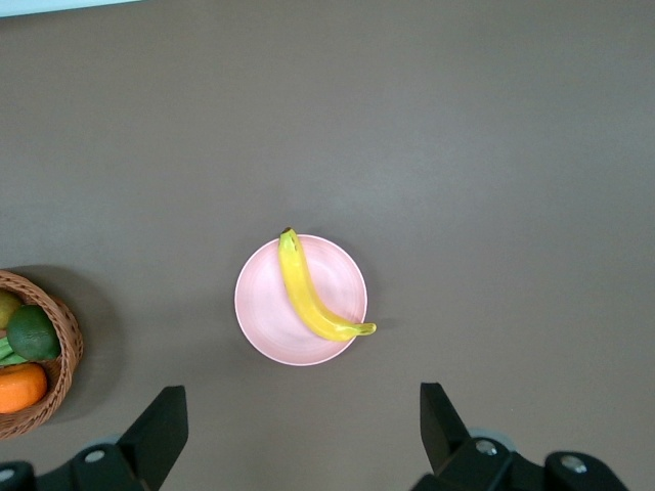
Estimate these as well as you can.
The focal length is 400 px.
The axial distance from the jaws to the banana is 40.3 cm.
